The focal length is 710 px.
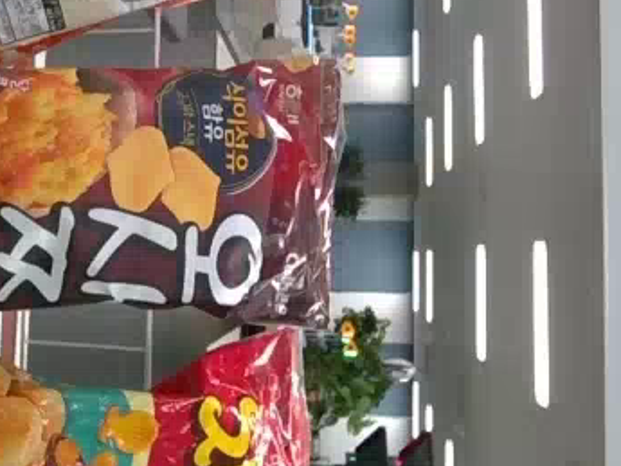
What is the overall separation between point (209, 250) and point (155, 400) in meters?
0.077

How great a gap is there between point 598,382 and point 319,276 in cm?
15.3

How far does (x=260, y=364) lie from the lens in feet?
1.266

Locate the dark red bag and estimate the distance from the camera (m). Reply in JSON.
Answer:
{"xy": [107, 191], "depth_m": 0.324}

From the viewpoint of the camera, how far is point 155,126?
13.25 inches

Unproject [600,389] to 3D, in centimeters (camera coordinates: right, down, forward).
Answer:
(14.7, 8.0, 39.6)

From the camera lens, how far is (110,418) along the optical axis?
0.329 m

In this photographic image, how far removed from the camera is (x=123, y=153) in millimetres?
327

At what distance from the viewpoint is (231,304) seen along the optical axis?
1.222ft

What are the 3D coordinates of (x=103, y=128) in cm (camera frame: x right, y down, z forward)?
(-9.7, -4.9, 32.2)

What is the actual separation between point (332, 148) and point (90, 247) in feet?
0.507

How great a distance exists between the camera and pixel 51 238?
0.315 m

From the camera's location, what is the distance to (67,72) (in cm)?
32.5

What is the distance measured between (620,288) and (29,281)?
0.294m

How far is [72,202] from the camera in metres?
0.316
